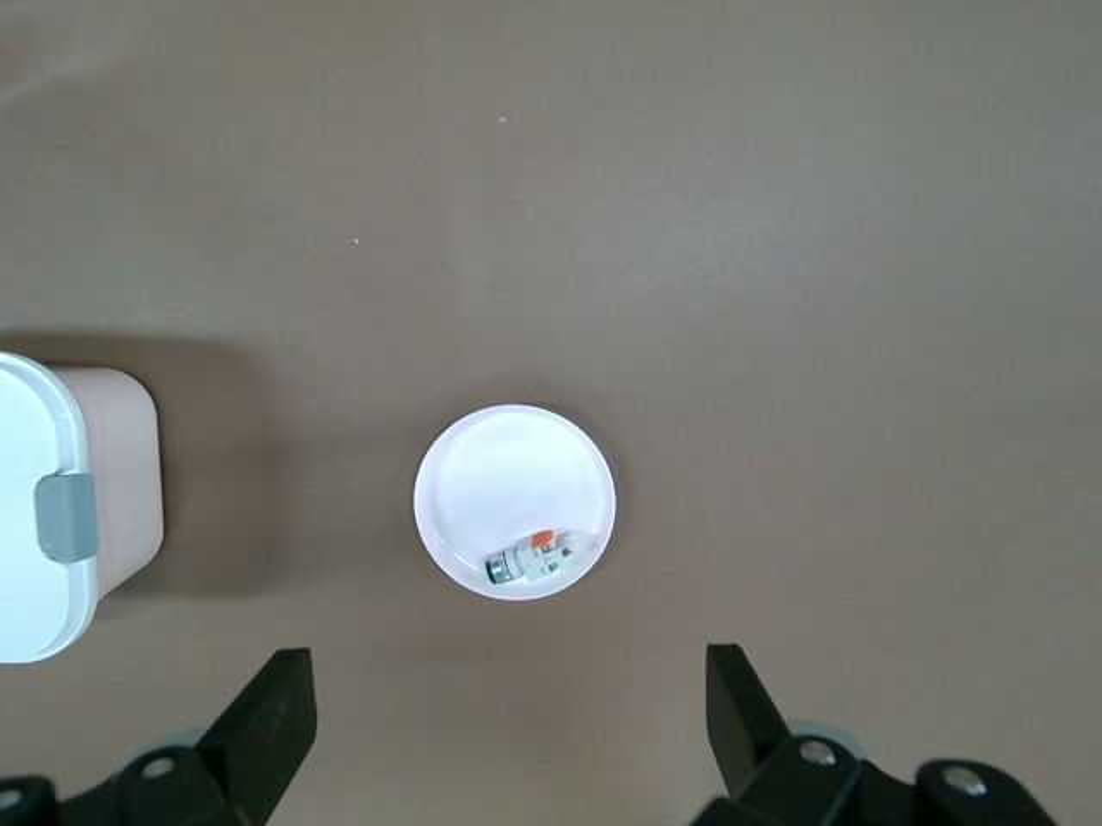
<question>Distance of the white switch located at column 529, row 554 from the lens?</question>
<answer>599 millimetres</answer>
<question>How wide is the white-looking plate located at column 501, row 474, so I know how far to open the claw?</question>
<answer>185 millimetres</answer>
<question>What's the distance between the white-looking plate located at column 501, row 474 and the white switch located at column 529, row 554?</question>
<answer>77 millimetres</answer>
